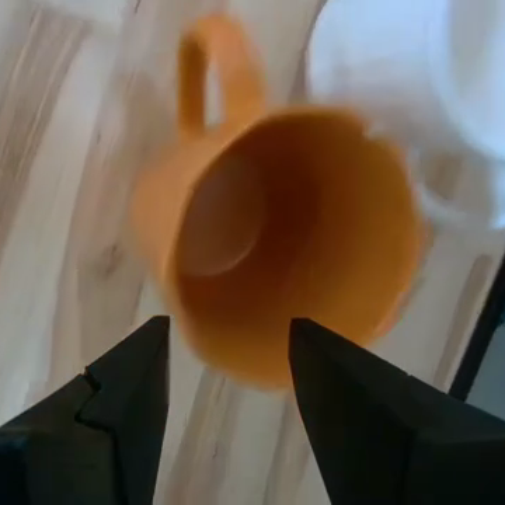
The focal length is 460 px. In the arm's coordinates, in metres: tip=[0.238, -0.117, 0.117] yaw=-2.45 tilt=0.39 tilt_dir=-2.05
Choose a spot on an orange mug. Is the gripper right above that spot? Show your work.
Orange mug: at (278, 225)
Spot straight below the gripper: (126, 252)
Gap right in the picture ≈ 0.071 m
Gap up in the picture ≈ 0.012 m
Picture right, in the arm's axes = (cos(yaw), sin(yaw)) = (cos(-2.45), sin(-2.45)) = (-0.770, -0.638)
Picture up, in the arm's axes = (-sin(yaw), cos(yaw)) = (0.638, -0.770)
Move = gap right * picture right + gap up * picture up = 0.071 * (-0.770, -0.638) + 0.012 * (0.638, -0.770) = (-0.047, -0.055) m
Goal = tip + move = (0.238, -0.117) + (-0.047, -0.055) = (0.191, -0.172) m
Distance to move = sqrt((-0.047)^2 + (-0.055)^2) = 0.072 m
Lined up (within 0.02 m)? 0.072 >= 0.02, so no
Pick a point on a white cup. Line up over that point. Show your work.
White cup: at (474, 76)
Spot straight below the gripper: (126, 252)
Gap right in the picture ≈ 0.101 m
Gap up in the picture ≈ 0.069 m
Picture right, in the arm's axes = (cos(yaw), sin(yaw)) = (cos(-2.45), sin(-2.45)) = (-0.770, -0.638)
Picture up, in the arm's axes = (-sin(yaw), cos(yaw)) = (0.638, -0.770)
Move = gap right * picture right + gap up * picture up = 0.101 * (-0.770, -0.638) + 0.069 * (0.638, -0.770) = (-0.034, -0.118) m
Goal = tip + move = (0.238, -0.117) + (-0.034, -0.118) = (0.204, -0.235) m
Distance to move = sqrt((-0.034)^2 + (-0.118)^2) = 0.123 m
Already lined up (within 0.02 m)? 0.123 >= 0.02, so no
